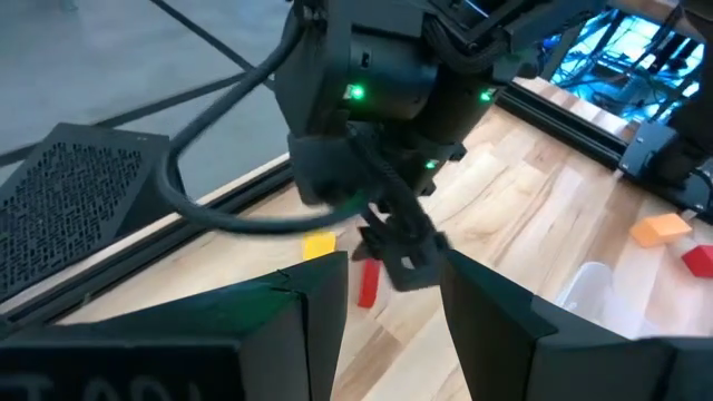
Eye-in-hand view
Query: What is the maximum extent of the orange block seen at (660, 230), in cm? A rough figure will do. Say it as you would aloud.
Result: Seven centimetres.
Query: gripper aperture needed for the orange block seen at (660, 230), in cm? A rough figure will do. Say it as you would aloud.
Result: Three centimetres.
Query: Not the pixel distance, the real one: how far is the yellow block seen at (315, 244) from the orange block seen at (660, 230), in cm? A rough figure will do. Say it as you would aloud.
Result: Forty-four centimetres.
